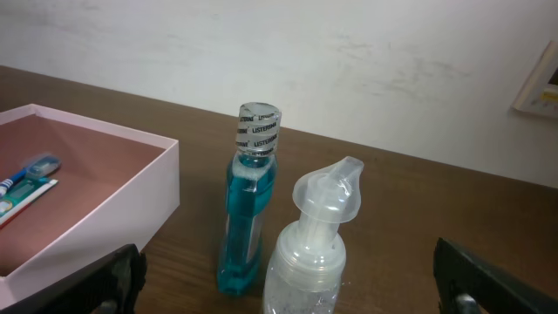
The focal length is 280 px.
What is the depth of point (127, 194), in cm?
24.0
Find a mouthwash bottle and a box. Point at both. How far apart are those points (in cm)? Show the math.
Mouthwash bottle: pixel (253, 166), depth ≈ 20.9 cm
Box: pixel (103, 210), depth ≈ 21.3 cm
Difference across the image ≈ 11.9 cm
Depth difference = 21.3 - 20.9 = 0.4 cm
Straight-line distance = sqrt(difference across the image^2 + depth difference^2) = sqrt(11.9^2 + 0.4^2) = 11.9 cm
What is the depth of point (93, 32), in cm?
60.6
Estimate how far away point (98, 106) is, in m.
0.569
